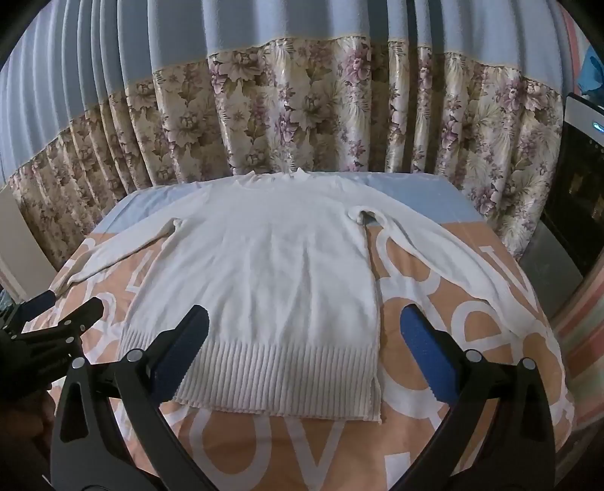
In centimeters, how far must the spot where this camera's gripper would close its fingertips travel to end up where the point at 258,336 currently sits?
15.7

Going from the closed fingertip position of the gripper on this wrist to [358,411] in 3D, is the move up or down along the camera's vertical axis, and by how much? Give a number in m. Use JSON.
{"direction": "down", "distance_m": 0.132}

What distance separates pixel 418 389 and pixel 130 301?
431 millimetres

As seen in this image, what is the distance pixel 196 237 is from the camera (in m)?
0.42

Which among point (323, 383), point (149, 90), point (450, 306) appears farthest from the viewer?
point (149, 90)

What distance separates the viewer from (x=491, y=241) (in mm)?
351

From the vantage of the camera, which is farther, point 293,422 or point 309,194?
point 309,194

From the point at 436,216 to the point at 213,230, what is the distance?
0.45 meters

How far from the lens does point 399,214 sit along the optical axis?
0.43 meters

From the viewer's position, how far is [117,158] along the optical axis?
704 millimetres

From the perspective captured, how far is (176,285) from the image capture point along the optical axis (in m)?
0.33

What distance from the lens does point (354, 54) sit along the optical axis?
0.49 meters

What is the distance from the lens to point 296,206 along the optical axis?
470mm

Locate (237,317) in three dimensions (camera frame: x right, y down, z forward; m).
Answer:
(-0.083, 0.096, 0.277)

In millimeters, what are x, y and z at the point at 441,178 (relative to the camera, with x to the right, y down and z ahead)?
(393, -181, 560)

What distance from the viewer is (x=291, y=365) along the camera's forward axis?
0.23 metres

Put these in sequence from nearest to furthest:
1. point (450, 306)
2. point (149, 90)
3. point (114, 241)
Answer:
1. point (450, 306)
2. point (114, 241)
3. point (149, 90)

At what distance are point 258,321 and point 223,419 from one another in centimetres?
12.9

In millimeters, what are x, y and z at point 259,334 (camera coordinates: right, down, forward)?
(-51, 110, 259)

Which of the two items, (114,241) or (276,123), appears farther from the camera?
(276,123)

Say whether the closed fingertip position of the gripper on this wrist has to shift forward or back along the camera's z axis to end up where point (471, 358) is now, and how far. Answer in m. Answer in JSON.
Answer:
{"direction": "back", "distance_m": 0.070}

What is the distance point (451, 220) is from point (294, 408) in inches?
17.29

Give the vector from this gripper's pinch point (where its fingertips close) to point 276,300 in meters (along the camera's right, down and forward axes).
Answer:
(-0.035, 0.039, 0.167)

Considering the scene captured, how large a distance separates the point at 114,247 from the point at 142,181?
545 mm

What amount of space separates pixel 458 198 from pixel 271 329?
514 millimetres

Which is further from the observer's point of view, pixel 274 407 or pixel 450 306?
pixel 450 306

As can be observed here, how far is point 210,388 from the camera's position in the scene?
0.668 ft
